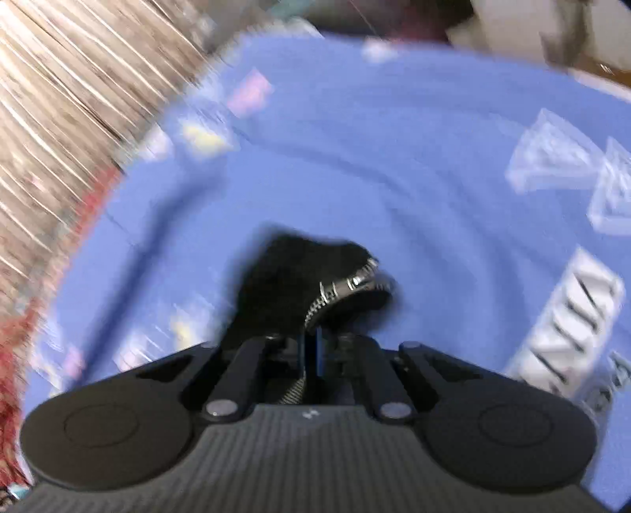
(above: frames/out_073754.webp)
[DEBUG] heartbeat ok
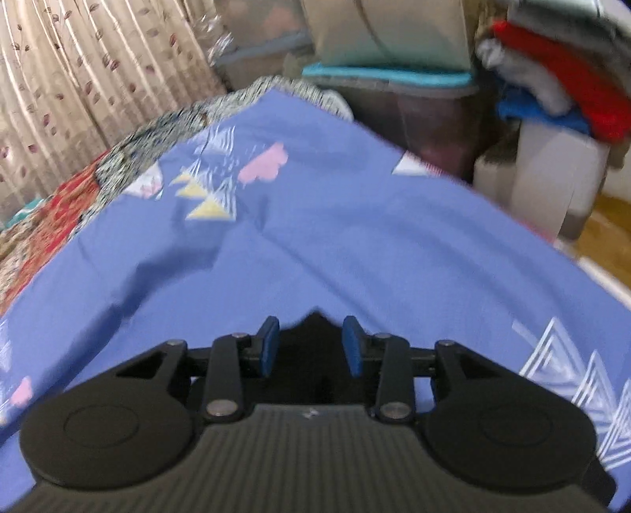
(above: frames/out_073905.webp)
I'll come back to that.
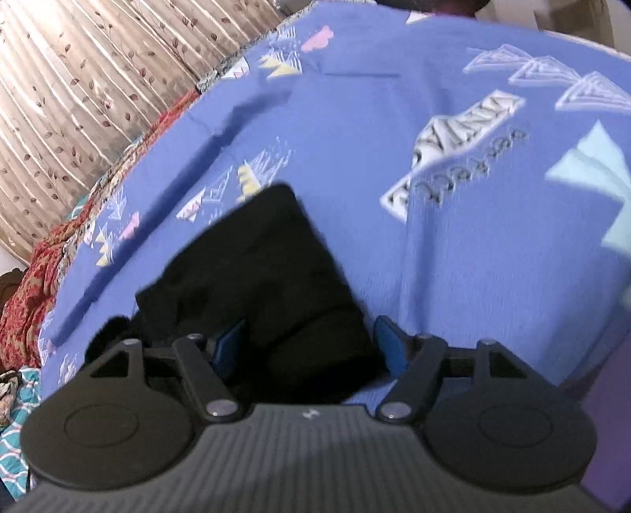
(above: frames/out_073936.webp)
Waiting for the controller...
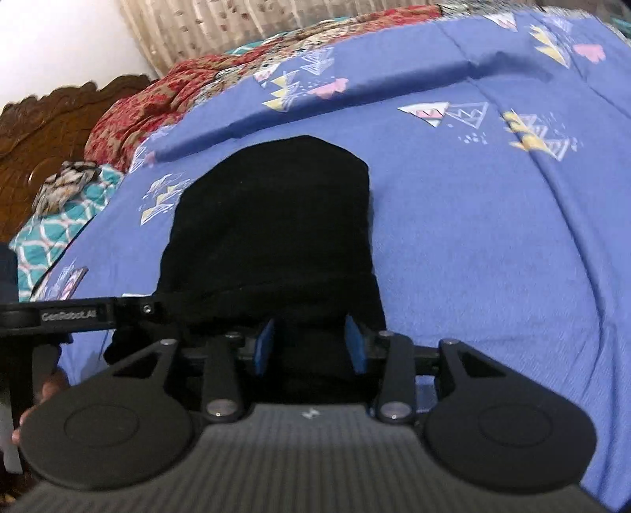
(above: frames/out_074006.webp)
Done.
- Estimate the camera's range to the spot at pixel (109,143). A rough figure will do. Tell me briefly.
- 0.83 m from the camera.
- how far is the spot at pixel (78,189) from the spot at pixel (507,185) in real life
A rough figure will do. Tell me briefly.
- Somewhere around 1.00 m.
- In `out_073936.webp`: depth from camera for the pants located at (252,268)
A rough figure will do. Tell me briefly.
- The pants located at (252,268) sit about 0.17 m away.
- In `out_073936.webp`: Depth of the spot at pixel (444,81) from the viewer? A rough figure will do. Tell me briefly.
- Its depth is about 0.23 m.
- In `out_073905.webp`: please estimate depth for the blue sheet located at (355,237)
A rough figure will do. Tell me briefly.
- Maybe 0.35 m.
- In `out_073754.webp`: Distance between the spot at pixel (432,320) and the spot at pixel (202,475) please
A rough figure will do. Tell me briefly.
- That's roughly 0.14 m.
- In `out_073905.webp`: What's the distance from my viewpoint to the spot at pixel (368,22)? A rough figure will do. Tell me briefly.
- Roughly 0.33 m from the viewpoint.
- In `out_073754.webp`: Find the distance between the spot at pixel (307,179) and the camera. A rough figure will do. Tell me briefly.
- Close to 0.31 m.
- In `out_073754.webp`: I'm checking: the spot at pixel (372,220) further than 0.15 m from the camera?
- yes
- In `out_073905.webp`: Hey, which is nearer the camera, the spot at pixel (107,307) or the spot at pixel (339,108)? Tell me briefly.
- The nearer one is the spot at pixel (107,307).
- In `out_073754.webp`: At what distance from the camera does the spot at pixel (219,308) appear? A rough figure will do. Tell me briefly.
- It's 0.29 m away.
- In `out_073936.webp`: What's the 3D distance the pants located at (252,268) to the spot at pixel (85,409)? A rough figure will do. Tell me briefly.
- Roughly 0.13 m in a straight line.
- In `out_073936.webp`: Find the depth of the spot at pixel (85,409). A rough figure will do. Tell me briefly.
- I'd say 0.04 m.
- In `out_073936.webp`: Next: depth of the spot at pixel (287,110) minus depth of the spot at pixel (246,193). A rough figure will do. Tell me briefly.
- 0.15 m behind.
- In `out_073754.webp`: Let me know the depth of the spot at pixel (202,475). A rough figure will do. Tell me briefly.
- The spot at pixel (202,475) sits about 0.04 m away.
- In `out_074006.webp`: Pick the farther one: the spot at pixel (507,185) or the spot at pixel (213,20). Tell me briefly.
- The spot at pixel (213,20) is further away.
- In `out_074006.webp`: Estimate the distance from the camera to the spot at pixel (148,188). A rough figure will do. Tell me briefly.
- Estimated at 0.63 m.
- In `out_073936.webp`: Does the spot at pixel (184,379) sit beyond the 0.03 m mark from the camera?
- yes
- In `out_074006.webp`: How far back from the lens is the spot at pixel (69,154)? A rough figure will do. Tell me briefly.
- That's 0.90 m.
